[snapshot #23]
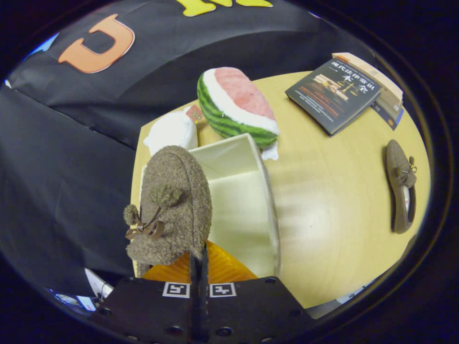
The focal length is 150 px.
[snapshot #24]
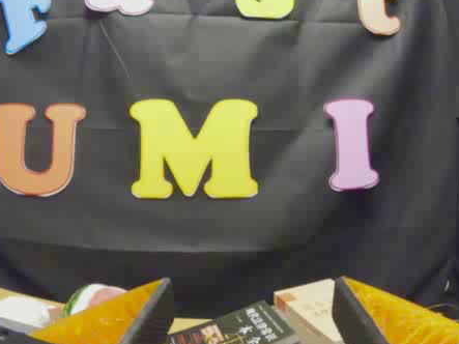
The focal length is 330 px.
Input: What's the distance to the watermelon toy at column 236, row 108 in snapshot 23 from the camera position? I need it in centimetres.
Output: 26.7
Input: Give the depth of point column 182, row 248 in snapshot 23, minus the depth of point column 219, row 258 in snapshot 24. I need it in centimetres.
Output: -81.8
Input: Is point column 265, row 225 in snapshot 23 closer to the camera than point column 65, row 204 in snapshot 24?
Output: yes
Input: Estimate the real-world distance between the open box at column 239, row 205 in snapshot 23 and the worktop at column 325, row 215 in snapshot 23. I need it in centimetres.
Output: 18.6
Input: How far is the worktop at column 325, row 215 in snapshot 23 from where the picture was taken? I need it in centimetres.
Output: 25.4
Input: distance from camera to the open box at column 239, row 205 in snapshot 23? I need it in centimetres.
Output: 31.1
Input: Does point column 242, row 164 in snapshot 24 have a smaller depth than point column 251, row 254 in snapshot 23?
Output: no
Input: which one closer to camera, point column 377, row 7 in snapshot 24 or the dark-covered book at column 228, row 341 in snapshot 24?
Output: dark-covered book at column 228, row 341 in snapshot 24
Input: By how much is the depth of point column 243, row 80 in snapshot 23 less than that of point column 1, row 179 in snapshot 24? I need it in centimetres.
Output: 56.6
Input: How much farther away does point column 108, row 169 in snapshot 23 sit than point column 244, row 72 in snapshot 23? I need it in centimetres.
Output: 17.2
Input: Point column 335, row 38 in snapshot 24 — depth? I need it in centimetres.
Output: 95.3
